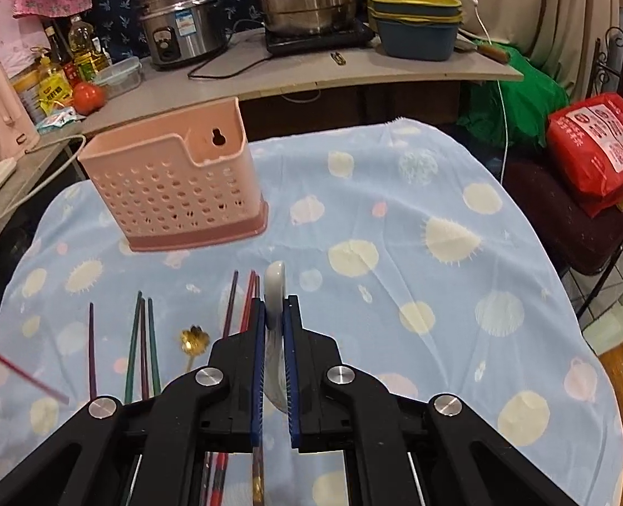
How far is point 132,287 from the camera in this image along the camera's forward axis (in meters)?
0.364

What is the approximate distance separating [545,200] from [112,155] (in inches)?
37.28

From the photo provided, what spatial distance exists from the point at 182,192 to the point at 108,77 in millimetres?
704

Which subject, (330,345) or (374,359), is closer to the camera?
(330,345)

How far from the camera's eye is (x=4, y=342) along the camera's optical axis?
312 millimetres

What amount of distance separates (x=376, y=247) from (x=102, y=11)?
1.320m

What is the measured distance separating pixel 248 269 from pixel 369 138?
268 mm

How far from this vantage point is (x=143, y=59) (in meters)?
1.065

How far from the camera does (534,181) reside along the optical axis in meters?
0.797

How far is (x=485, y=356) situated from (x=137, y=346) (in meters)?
0.327

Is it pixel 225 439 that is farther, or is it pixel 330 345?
pixel 330 345

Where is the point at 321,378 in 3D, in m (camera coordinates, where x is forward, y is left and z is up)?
(0.075, -0.003, -0.029)

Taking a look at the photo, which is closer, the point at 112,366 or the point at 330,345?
the point at 330,345

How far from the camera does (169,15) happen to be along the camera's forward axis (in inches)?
28.14

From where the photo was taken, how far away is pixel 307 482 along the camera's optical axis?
21.6 cm

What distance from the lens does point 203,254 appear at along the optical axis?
383 mm

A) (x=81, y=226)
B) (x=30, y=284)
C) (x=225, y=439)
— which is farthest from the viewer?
(x=81, y=226)

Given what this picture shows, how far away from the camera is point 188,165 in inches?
12.52

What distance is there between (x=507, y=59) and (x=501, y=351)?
2.420 feet

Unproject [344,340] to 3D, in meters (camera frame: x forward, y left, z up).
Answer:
(0.295, -0.029, -0.076)

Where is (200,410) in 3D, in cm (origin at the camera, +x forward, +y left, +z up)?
(6.5, 2.3, -3.4)

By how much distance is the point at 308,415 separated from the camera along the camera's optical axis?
6.6 cm

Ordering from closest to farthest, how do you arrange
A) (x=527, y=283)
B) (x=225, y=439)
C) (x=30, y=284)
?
(x=225, y=439) → (x=527, y=283) → (x=30, y=284)
